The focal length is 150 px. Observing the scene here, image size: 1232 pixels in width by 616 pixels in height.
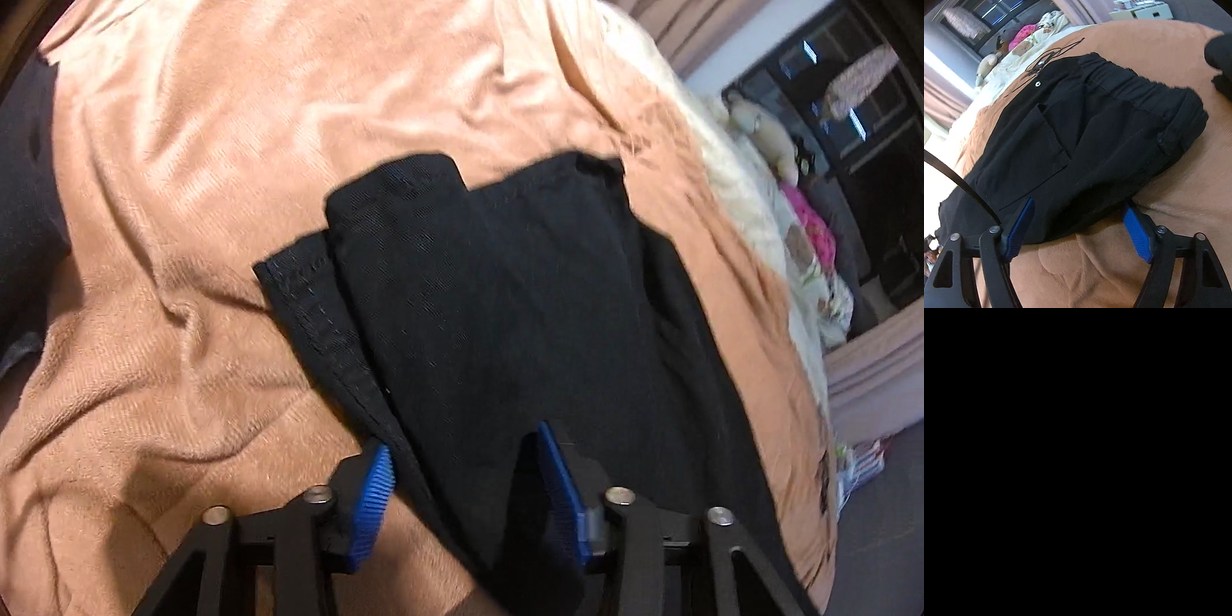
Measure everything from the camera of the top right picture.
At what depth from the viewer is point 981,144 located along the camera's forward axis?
0.431 m

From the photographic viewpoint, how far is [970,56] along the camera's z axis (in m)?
1.153

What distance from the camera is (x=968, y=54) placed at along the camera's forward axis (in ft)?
3.690

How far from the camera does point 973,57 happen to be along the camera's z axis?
120.7 cm
